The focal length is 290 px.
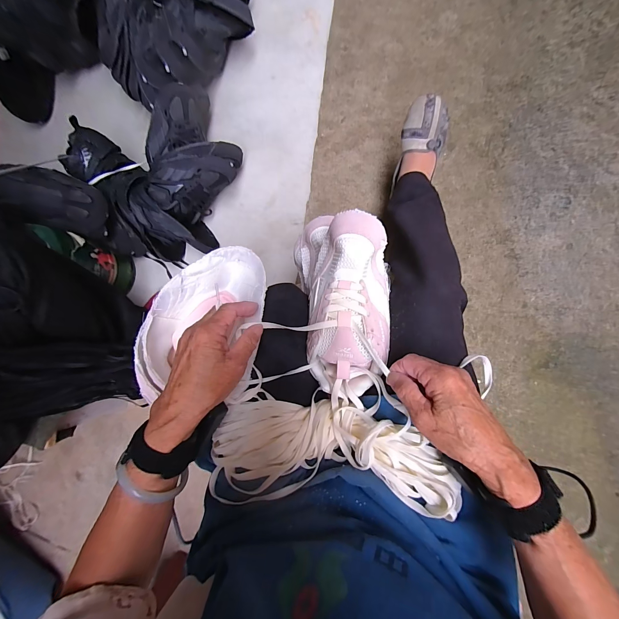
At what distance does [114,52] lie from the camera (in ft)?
2.34

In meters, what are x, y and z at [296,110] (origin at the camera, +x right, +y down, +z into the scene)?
(-0.033, -0.515, 0.740)

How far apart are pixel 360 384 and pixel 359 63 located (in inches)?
31.63

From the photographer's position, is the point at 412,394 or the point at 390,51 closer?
the point at 412,394

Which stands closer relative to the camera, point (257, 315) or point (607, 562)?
point (257, 315)

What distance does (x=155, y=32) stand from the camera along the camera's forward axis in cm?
64.7

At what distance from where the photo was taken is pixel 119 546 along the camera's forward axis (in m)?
0.25

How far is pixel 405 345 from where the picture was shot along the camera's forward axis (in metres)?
0.34

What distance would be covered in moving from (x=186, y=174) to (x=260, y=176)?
0.624ft

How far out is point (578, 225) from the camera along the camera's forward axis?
25.02 inches

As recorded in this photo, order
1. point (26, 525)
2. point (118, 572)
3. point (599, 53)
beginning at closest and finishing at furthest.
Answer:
point (118, 572), point (599, 53), point (26, 525)

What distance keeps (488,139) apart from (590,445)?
0.73 m

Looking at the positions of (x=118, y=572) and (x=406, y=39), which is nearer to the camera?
(x=118, y=572)

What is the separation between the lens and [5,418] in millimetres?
491

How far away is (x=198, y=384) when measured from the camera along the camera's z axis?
0.27 m

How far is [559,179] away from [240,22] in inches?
32.45

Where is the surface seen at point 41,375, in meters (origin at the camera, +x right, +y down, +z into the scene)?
(-0.486, 0.119, 0.519)

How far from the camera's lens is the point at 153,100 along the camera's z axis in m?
0.65

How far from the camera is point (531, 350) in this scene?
0.65m

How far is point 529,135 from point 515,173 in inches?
3.57

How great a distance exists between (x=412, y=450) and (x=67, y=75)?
4.295 ft

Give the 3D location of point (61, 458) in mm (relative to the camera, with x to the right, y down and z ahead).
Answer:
(-820, 494, 947)

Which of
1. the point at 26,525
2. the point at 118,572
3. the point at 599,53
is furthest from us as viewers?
the point at 26,525
